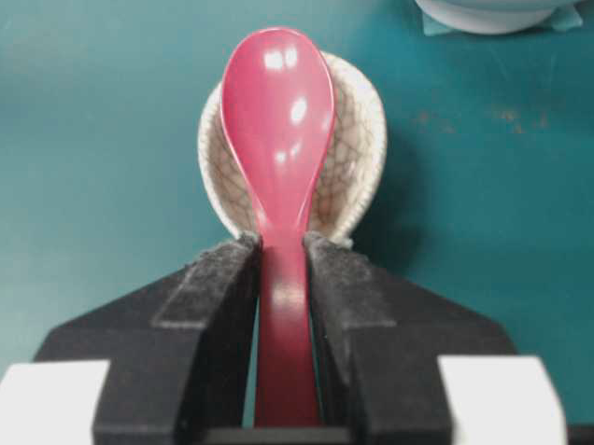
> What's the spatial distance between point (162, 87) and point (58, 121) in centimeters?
4.6 centimetres.
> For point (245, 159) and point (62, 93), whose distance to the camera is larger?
Point (62, 93).
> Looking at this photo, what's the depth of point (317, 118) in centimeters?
18.1 centimetres.
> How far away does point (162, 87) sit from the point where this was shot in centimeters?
26.6 centimetres.
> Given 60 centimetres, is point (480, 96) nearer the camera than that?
Yep.
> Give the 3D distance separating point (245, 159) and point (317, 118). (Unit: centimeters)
2.5 centimetres.
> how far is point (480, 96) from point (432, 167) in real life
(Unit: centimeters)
4.2 centimetres.
